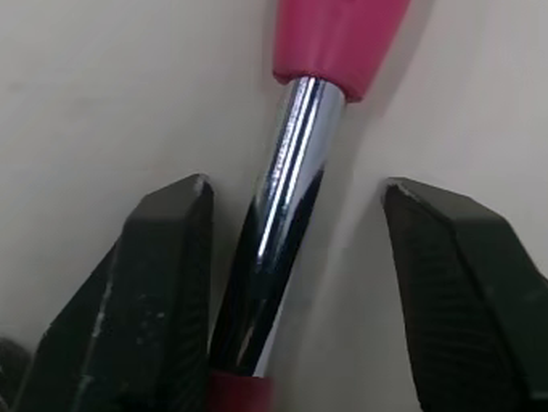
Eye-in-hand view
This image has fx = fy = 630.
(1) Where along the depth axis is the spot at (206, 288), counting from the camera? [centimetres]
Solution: It's about 9 cm away.
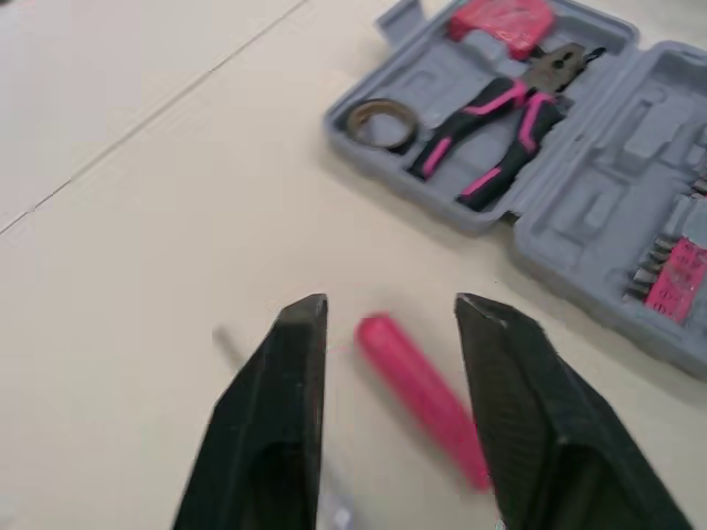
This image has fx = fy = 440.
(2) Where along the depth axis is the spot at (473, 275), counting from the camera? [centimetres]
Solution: It's about 23 cm away.
